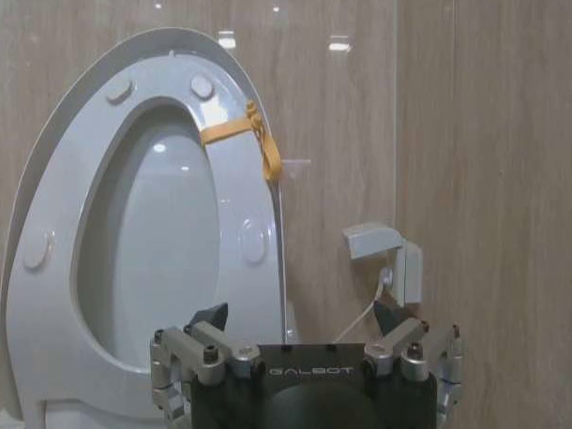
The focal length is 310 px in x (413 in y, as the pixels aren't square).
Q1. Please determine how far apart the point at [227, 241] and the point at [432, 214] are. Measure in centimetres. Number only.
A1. 41

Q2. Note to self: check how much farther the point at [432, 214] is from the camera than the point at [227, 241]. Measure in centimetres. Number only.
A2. 17

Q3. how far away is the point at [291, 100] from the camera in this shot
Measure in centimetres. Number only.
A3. 72

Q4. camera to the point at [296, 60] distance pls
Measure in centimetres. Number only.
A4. 73

